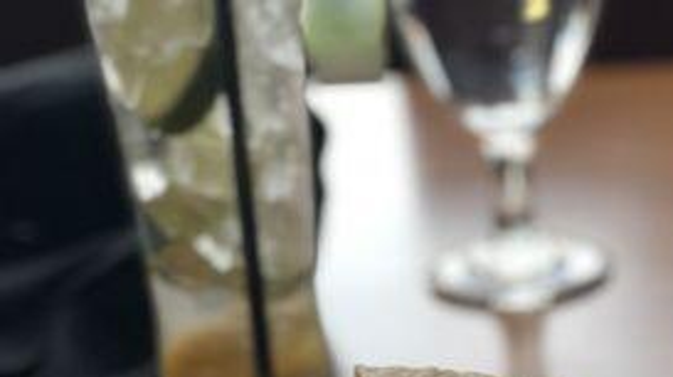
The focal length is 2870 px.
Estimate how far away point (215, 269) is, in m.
0.82
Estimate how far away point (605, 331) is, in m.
0.96
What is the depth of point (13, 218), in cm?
102.0
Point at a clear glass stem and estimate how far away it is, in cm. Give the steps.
Location: (511, 181)
Endpoints: (509, 134), (516, 230)
Size in pixels = √((516 − 509)² + (230 − 134)²) = 96 px
True size ≈ 3.5 cm
Depth = focal length × true size ÷ size in pixels = 2870 × 3.5 ÷ 96 = 104.6 cm
